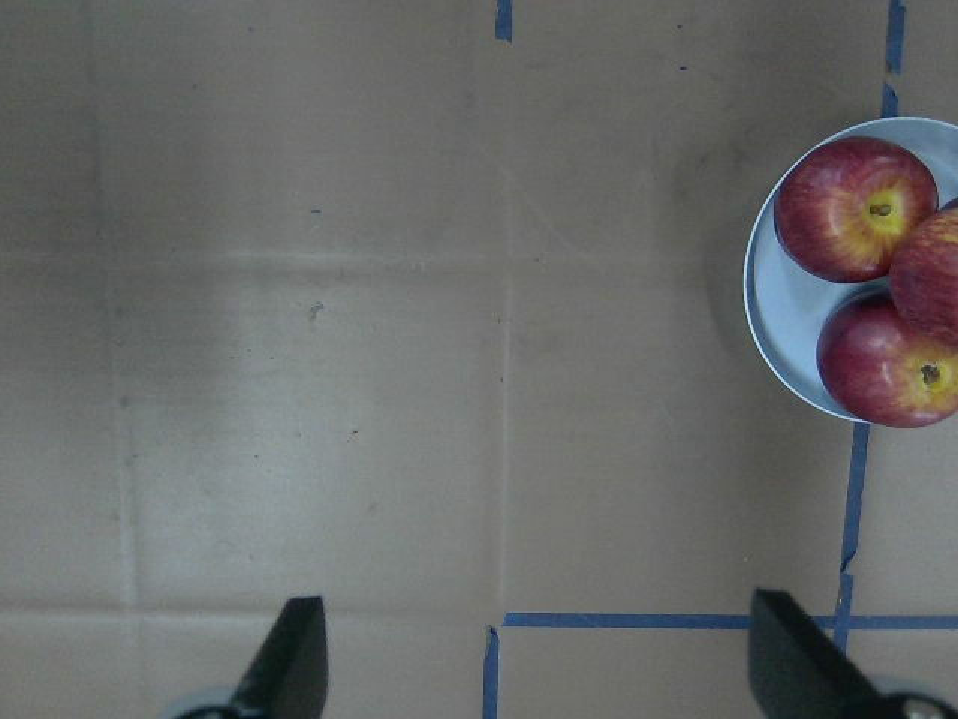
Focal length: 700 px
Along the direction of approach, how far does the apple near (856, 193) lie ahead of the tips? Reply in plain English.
21.7 centimetres along the approach axis.
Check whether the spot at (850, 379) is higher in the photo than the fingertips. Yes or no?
Yes.
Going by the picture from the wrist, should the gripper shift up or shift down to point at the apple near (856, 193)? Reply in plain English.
Up, in the camera frame.
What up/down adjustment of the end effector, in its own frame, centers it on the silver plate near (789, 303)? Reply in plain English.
Move 6.2 centimetres up.
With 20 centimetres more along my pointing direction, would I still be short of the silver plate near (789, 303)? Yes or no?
yes
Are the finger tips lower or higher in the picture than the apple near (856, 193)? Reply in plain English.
In the picture, the finger tips appear lower than the apple near (856, 193).
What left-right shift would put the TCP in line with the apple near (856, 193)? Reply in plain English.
About 18.3 centimetres right.
